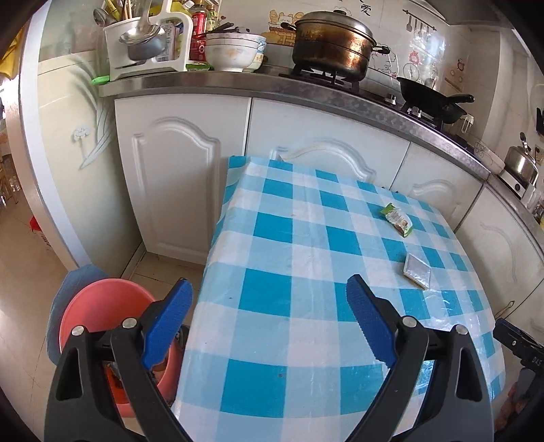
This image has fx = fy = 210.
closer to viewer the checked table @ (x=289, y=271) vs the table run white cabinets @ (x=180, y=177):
the checked table
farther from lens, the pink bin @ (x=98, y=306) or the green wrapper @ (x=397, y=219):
the green wrapper
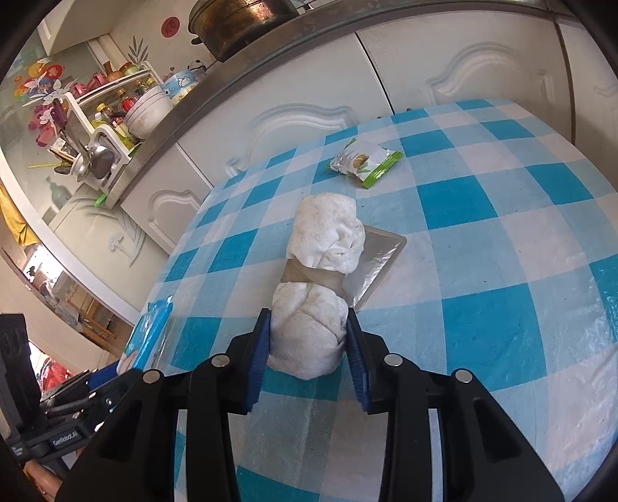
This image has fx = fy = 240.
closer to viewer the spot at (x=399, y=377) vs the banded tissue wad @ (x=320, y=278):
the spot at (x=399, y=377)
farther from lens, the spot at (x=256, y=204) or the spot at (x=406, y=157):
the spot at (x=256, y=204)
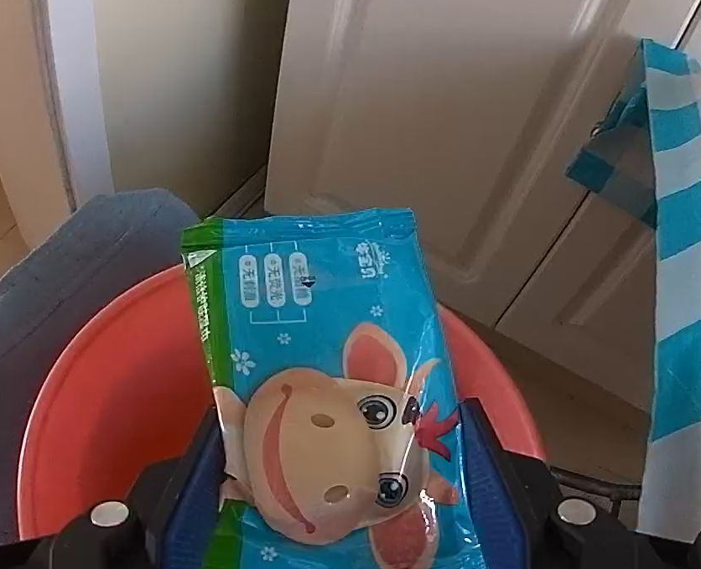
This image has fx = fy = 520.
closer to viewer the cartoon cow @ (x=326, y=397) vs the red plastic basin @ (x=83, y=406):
the cartoon cow
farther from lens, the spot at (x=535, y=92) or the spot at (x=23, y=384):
the spot at (x=535, y=92)
